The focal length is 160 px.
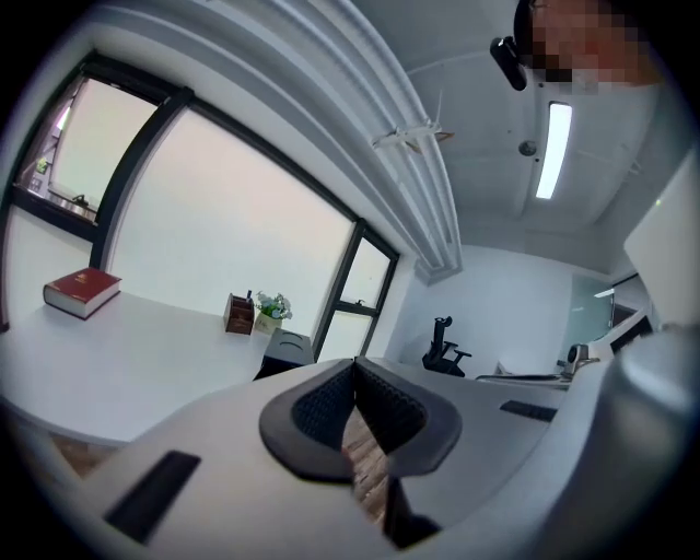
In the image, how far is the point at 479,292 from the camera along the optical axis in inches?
89.17

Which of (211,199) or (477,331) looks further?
(477,331)

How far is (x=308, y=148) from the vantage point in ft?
2.667

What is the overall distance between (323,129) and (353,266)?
4.010 feet

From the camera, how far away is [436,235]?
5.826 ft

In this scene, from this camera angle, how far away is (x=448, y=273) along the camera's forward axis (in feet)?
8.760

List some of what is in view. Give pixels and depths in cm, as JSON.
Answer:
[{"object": "lid", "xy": [290, 348], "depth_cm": 50.4}]

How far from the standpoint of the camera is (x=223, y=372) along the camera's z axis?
33.1 cm

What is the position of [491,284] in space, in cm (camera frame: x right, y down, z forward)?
(223.5, 10.0, 217.1)

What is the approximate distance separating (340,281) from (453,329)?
210.2 centimetres

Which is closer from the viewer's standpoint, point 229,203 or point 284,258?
point 229,203

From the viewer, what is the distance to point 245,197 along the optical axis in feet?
2.863

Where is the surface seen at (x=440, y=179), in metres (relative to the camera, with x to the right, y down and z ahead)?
(0.622, -0.693, 0.974)

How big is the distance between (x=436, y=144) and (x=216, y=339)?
1413 millimetres

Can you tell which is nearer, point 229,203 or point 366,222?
point 229,203

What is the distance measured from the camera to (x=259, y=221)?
3.210ft

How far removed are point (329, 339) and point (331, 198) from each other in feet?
4.570

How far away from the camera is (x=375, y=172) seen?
118.7cm
